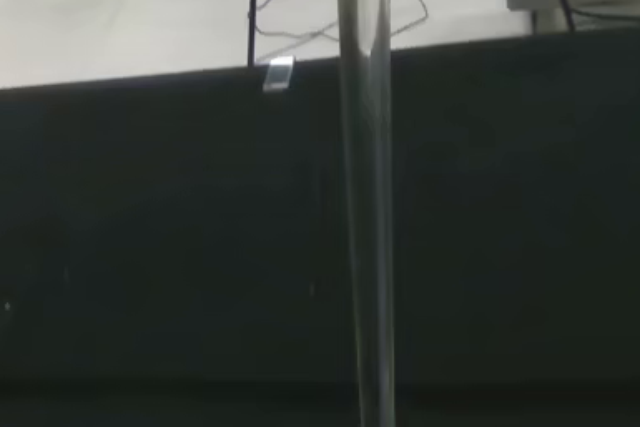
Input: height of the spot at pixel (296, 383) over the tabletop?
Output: 0.0 centimetres
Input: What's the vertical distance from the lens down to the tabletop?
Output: 33.7 centimetres
